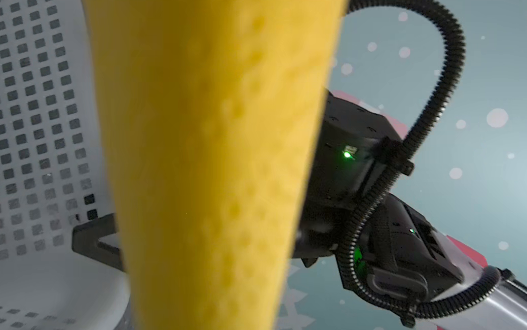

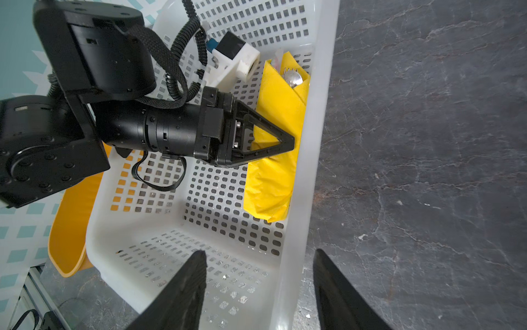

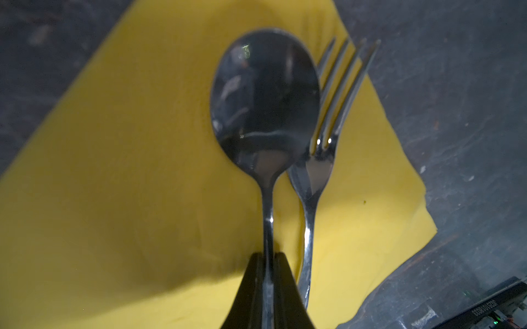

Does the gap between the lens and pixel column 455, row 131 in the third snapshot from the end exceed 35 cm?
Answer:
Yes.
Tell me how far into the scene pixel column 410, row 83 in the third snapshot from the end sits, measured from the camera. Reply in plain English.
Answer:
The distance from the camera to pixel column 410, row 83 in the third snapshot from the end is 64.1 cm.
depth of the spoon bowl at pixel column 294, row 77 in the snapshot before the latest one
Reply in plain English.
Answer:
Relative to the camera, the spoon bowl at pixel column 294, row 77 in the snapshot before the latest one sits at a depth of 23.9 cm.
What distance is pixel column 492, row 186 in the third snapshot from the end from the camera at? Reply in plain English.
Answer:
The distance from the camera to pixel column 492, row 186 in the third snapshot from the end comes out to 69.6 cm.
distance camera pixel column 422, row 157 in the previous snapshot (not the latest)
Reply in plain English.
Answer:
The picture puts pixel column 422, row 157 in the previous snapshot (not the latest) at a depth of 17.8 cm.
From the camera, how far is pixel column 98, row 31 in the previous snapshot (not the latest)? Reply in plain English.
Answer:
Pixel column 98, row 31 in the previous snapshot (not the latest) lies at roughly 12.3 cm from the camera.
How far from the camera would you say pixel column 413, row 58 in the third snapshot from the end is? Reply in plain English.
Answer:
From where the picture was taken, pixel column 413, row 58 in the third snapshot from the end is about 62.8 cm away.
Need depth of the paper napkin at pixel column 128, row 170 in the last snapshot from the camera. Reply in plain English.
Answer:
From where the picture was taken, the paper napkin at pixel column 128, row 170 in the last snapshot is about 6.1 cm away.
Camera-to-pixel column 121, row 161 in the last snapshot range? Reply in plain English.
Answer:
The z-distance from the camera to pixel column 121, row 161 in the last snapshot is 6.0 cm.
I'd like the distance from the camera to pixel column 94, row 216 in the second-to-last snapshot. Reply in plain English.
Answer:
Pixel column 94, row 216 in the second-to-last snapshot sits 22.3 cm from the camera.
